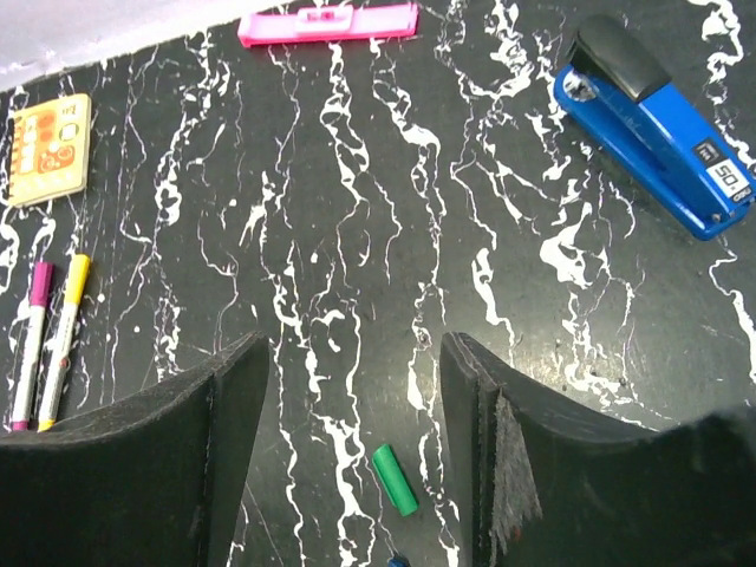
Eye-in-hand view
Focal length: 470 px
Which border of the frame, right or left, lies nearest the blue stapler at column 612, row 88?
right

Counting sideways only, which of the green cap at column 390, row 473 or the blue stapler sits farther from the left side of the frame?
the blue stapler

